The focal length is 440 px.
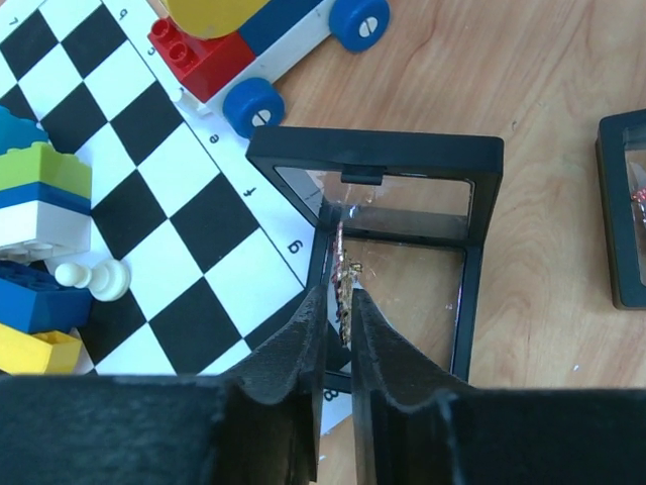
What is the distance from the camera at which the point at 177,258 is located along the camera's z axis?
218 mm

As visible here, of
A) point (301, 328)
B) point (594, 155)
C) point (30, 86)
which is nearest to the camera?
point (301, 328)

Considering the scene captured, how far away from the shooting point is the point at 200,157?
22.6cm

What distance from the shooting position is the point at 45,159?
8.68 inches

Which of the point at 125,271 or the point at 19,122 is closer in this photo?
the point at 125,271

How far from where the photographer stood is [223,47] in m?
0.180

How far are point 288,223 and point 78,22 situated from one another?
0.199 meters

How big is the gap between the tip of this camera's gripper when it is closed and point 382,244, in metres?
0.046

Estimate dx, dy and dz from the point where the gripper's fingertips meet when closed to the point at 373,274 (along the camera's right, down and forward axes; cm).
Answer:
(1.6, -0.5, 3.7)

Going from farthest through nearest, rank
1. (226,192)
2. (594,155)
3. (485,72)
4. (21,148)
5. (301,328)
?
(21,148)
(226,192)
(485,72)
(594,155)
(301,328)

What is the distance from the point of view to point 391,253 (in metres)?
0.186

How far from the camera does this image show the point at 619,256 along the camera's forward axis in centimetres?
14.3

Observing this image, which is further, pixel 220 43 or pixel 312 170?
pixel 220 43

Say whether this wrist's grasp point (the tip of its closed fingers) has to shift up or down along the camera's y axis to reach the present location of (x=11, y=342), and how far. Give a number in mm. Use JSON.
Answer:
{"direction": "down", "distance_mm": 26}

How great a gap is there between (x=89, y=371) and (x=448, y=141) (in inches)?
8.16

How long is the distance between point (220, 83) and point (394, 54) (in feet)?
0.268

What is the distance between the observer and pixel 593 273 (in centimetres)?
16.1

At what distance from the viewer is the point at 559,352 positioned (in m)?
0.159

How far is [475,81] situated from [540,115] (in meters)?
0.032

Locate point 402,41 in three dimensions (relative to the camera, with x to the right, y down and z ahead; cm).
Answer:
(3.8, -9.5, 20.5)

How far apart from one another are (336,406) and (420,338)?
1.76 inches

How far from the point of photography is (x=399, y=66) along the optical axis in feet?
0.666

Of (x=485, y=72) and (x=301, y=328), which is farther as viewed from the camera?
(x=485, y=72)

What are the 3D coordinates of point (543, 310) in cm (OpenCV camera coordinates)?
(8.5, 2.6, 16.4)

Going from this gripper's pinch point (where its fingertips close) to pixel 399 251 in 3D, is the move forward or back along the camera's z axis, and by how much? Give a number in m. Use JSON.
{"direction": "forward", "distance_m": 0.036}

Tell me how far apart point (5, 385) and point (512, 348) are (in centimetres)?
16.5

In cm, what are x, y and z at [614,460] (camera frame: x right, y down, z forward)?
(2.1, 1.6, 3.0)
